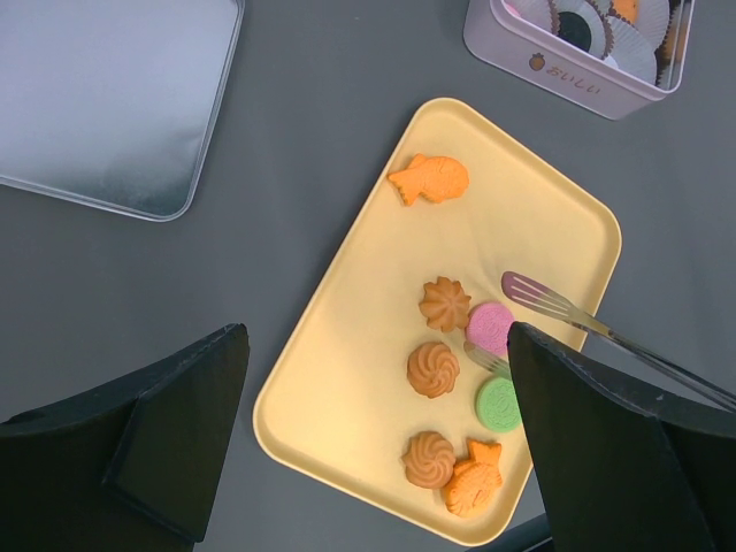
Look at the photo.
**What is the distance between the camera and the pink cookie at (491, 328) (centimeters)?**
36.0 cm

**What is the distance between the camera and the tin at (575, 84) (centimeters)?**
38.5 cm

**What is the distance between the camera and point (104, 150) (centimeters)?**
29.3 cm

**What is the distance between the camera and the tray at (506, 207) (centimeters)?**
37.9 cm

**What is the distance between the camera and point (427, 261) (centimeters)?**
35.5 cm

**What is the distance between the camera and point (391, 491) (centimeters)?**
33.4 cm

